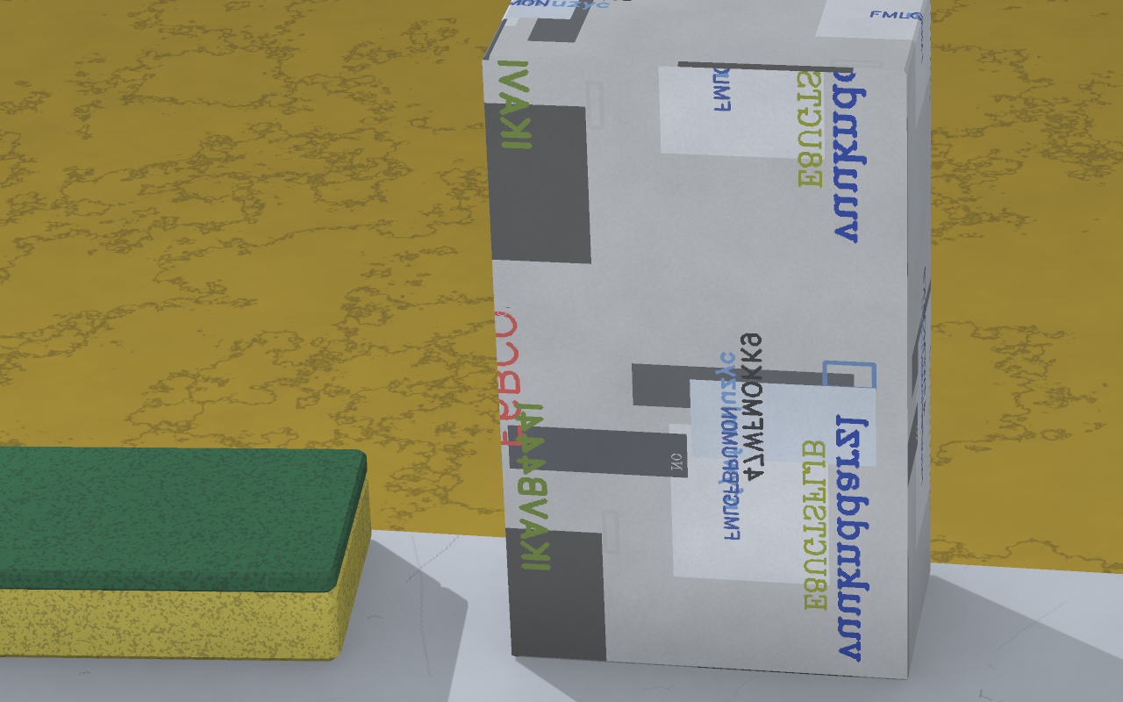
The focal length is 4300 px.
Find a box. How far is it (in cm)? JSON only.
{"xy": [714, 329], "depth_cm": 107.2}
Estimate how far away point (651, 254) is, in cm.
106.6
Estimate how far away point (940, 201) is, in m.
3.088
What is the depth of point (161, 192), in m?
3.153
